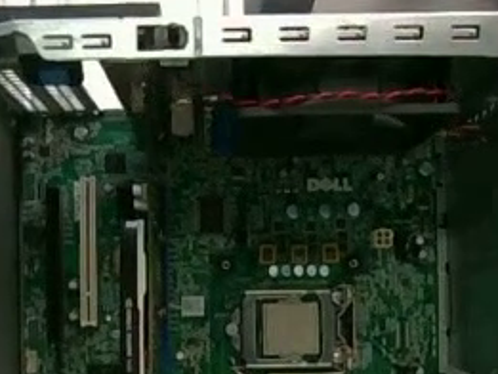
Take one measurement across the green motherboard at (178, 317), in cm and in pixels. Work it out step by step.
Real size ≈ 24.2 cm
Opposite edges: (23, 317), (437, 317)
Size in pixels = 437 - 23 = 414 px
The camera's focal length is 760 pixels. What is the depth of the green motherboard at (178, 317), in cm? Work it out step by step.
Depth = focal length · real size / size in pixels = 760 · 24.2 / 414 = 44.4 cm
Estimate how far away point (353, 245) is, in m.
0.443
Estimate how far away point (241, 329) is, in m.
0.438
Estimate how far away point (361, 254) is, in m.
0.443
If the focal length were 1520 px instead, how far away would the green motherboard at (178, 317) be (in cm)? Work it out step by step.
Depth = focal length · real size / size in pixels = 1520 · 24.2 / 414 = 88.9 cm
